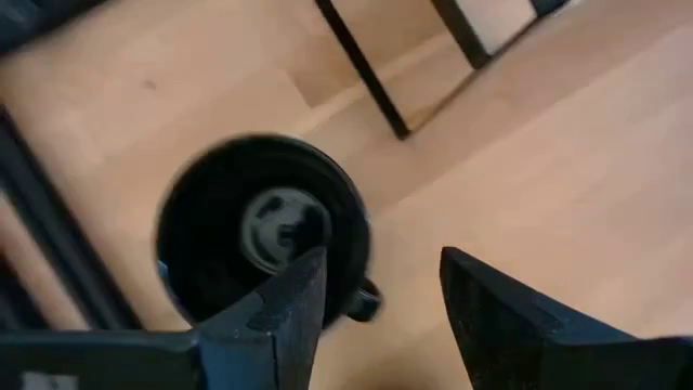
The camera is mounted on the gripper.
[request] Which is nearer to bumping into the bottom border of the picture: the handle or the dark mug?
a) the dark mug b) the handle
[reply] b
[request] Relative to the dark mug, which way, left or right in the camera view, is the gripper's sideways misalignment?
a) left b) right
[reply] b
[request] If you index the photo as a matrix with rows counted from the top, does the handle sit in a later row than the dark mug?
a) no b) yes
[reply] b
